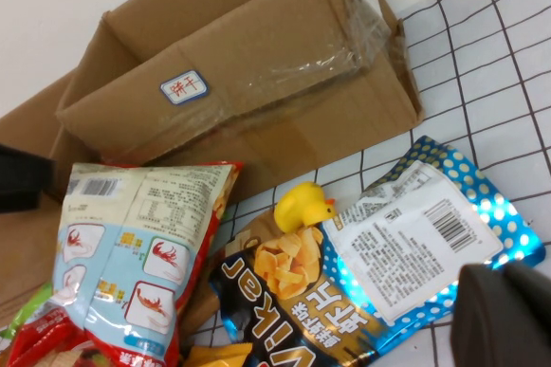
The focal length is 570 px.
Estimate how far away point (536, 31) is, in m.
0.513
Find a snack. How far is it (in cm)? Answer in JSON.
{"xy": [433, 217], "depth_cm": 38.0}
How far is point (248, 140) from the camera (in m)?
0.529
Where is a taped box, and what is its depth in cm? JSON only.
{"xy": [261, 58], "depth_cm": 45.4}
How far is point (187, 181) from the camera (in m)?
0.488
